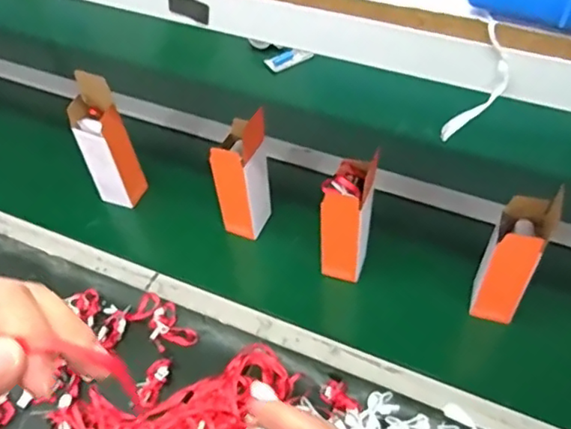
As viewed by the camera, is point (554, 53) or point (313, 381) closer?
point (554, 53)

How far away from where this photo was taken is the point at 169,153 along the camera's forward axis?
110.3cm

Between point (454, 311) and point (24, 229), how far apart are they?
74.0 centimetres

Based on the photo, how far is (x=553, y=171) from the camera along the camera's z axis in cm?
112.3

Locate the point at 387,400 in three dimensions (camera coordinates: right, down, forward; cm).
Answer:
(13.5, 24.8, 78.0)

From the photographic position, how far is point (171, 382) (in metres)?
0.822

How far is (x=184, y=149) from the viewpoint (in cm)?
110.3

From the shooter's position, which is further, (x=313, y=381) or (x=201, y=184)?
(x=201, y=184)

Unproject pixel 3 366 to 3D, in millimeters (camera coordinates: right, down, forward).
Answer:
(-114, 61, 237)

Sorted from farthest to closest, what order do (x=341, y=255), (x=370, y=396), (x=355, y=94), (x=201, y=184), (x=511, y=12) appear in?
(x=355, y=94), (x=201, y=184), (x=341, y=255), (x=370, y=396), (x=511, y=12)

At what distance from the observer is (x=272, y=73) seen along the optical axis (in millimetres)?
1285

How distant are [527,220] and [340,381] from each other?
0.328 meters

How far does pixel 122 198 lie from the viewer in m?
1.030

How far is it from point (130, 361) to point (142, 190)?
0.317m

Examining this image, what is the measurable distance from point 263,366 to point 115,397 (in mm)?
206

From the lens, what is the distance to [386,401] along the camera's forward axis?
0.780m

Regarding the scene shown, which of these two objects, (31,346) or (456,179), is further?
(456,179)

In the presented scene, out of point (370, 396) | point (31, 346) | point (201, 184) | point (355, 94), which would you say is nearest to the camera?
point (31, 346)

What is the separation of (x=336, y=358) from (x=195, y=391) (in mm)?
203

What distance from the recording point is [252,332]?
867mm

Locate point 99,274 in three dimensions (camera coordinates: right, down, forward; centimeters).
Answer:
(-30.7, 9.8, 96.3)

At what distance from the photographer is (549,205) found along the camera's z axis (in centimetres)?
75.3

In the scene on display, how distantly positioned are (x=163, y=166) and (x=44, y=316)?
2.782 ft
